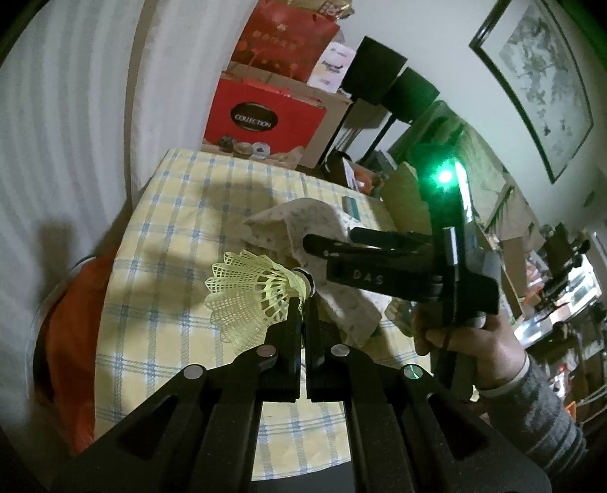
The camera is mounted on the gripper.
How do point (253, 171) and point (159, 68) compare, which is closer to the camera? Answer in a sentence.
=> Comparing how far point (253, 171) and point (159, 68) are from the camera, the nearer is point (159, 68).
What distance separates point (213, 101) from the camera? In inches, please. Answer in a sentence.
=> From where the picture was taken, point (213, 101) is about 18 inches away.
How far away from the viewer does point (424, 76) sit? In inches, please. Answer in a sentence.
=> The distance from the camera to point (424, 76) comes out to 31 inches.
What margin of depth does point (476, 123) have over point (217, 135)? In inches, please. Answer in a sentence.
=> Along the optical axis, point (476, 123) is offset behind point (217, 135) by 15 inches.
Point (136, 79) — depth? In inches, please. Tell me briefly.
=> Point (136, 79) has a depth from the camera of 6 inches.
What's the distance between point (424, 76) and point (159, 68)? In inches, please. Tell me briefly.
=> The distance separating point (424, 76) and point (159, 68) is roughly 45 inches.
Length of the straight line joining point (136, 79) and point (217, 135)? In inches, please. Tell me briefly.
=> The straight-line distance between point (136, 79) and point (217, 135) is 15 inches.
